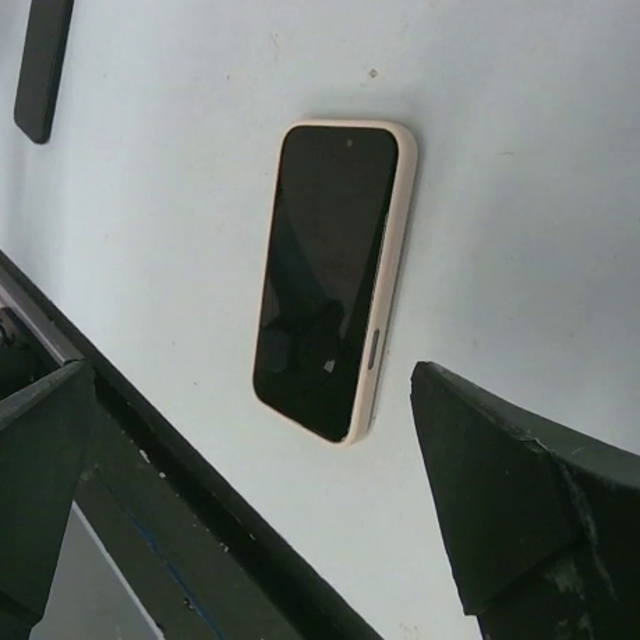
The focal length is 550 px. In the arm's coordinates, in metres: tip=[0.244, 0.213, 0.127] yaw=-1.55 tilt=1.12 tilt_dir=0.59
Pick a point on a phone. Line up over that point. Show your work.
Phone: at (345, 172)
Spot straight below the gripper: (453, 343)
Error right in the picture: about -0.044 m
Error up in the picture: about 0.074 m
Picture right, in the arm's axes = (cos(yaw), sin(yaw)) = (cos(-1.55), sin(-1.55)) = (0.021, -1.000)
Picture up, in the arm's axes = (-sin(yaw), cos(yaw)) = (1.000, 0.021)
Move = error right * picture right + error up * picture up = -0.044 * (0.021, -1.000) + 0.074 * (1.000, 0.021) = (0.073, 0.046) m
New position = tip + move = (0.244, 0.213) + (0.073, 0.046) = (0.317, 0.259) m
Length of the move = sqrt(0.073^2 + 0.046^2) = 0.086 m
Lined up to begin with (within 0.02 m)? 0.086 >= 0.02, so no
